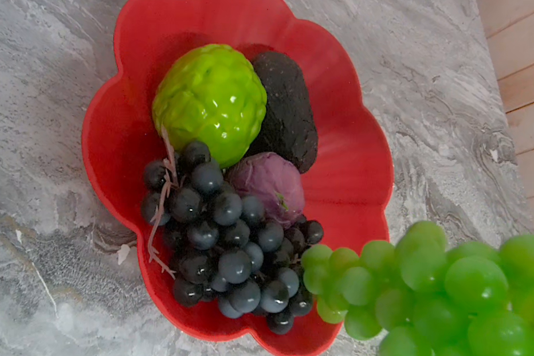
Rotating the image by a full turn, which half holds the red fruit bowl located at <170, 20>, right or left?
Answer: left
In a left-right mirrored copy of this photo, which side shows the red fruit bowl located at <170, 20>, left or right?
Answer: right
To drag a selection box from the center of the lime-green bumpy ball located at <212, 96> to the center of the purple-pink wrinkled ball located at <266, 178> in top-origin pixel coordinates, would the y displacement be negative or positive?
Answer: positive
